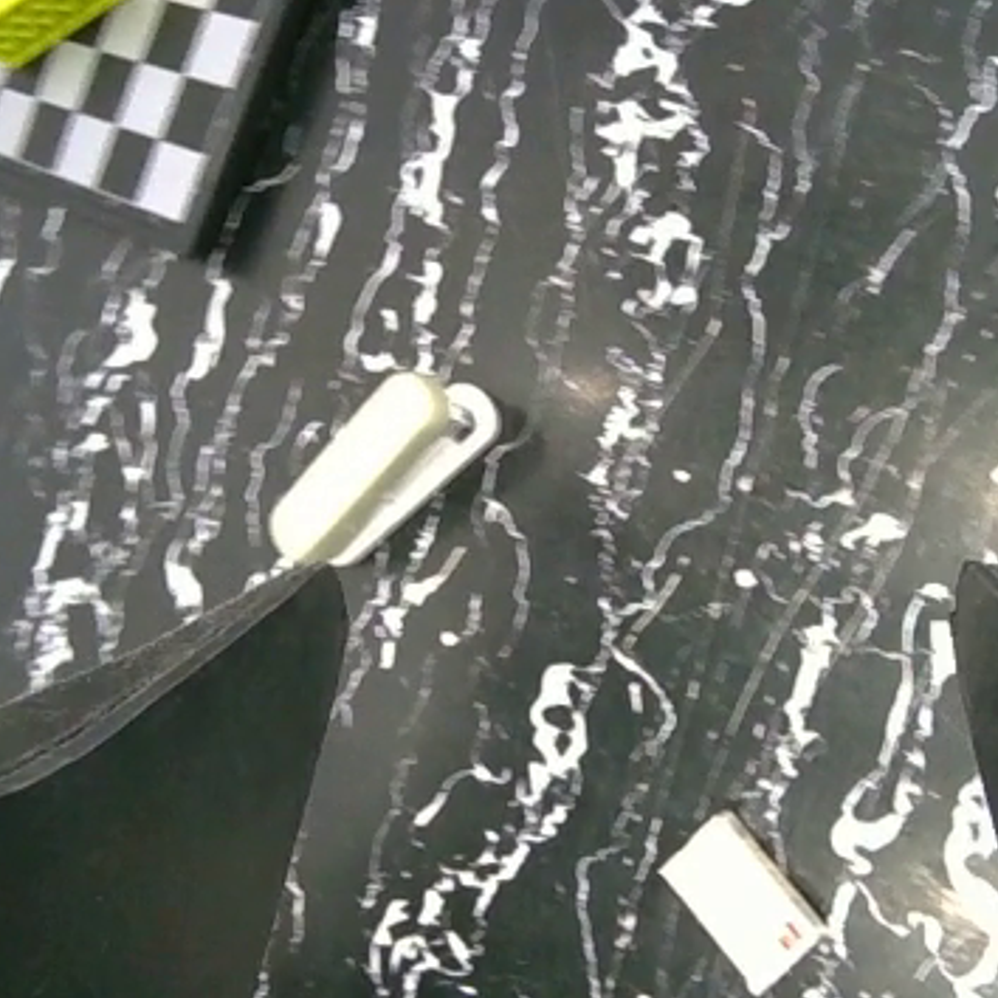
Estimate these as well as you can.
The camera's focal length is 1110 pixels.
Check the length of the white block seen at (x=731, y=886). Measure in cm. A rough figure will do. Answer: 5cm
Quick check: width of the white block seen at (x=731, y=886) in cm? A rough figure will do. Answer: 3cm
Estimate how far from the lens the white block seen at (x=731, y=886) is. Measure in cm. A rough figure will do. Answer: 39cm
